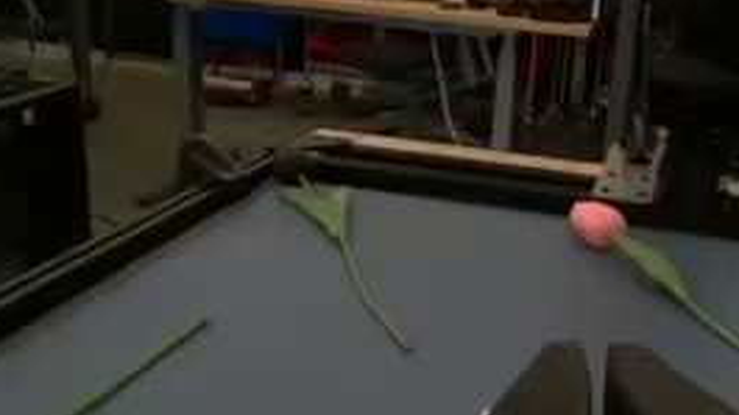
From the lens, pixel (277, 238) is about 68.2 cm away.
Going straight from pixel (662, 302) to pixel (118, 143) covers 352.0 cm.
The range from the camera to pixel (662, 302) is 58.1 cm.
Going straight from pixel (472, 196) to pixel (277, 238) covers 18.7 cm.
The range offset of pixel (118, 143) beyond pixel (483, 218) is 314.4 cm.
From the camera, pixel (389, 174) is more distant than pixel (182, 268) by 18.1 cm.
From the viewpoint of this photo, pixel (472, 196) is 78.1 cm away.
